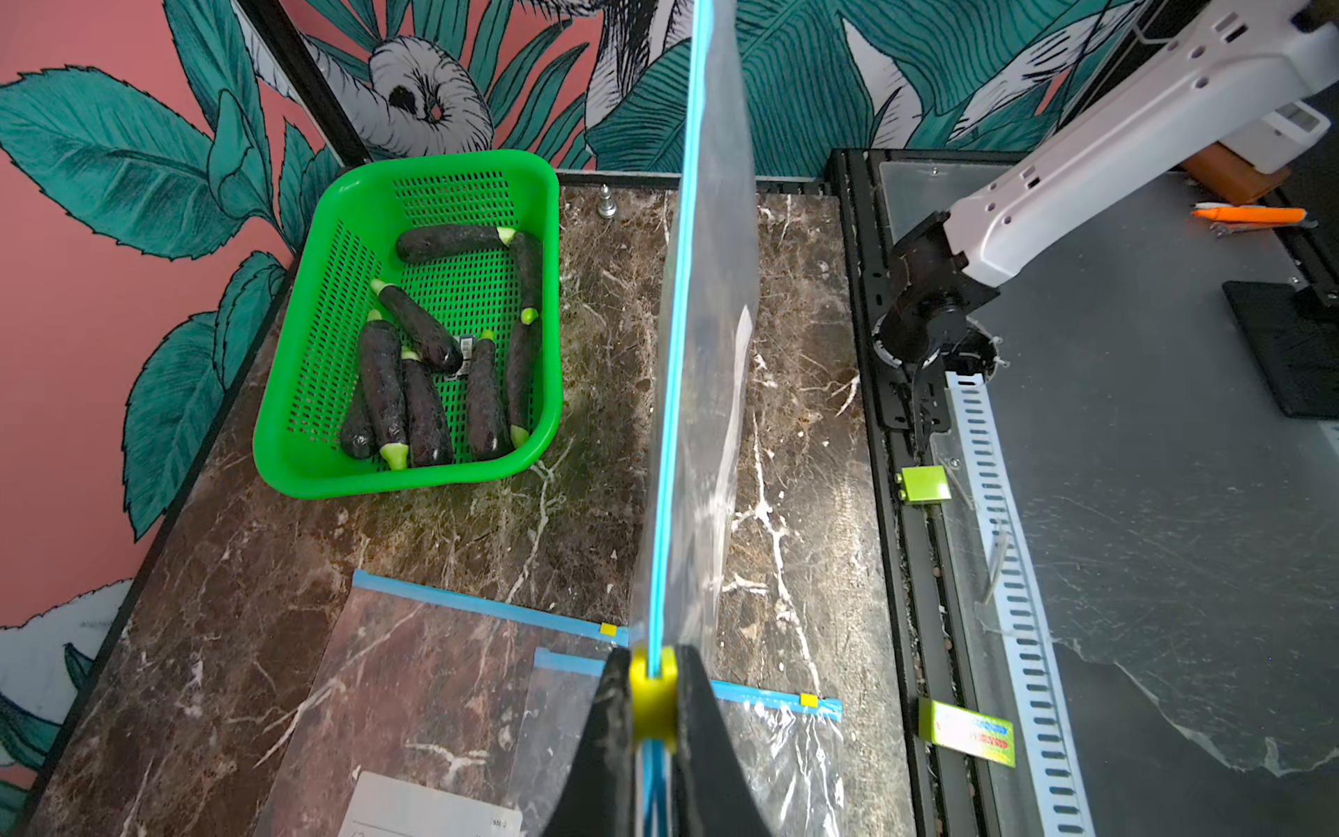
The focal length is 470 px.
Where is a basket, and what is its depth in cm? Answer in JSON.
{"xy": [406, 481], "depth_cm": 38.4}
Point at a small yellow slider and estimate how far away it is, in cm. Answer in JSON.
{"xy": [651, 699], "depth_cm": 7.8}
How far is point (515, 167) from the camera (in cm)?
54.7
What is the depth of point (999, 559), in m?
0.430
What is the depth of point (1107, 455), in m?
0.475
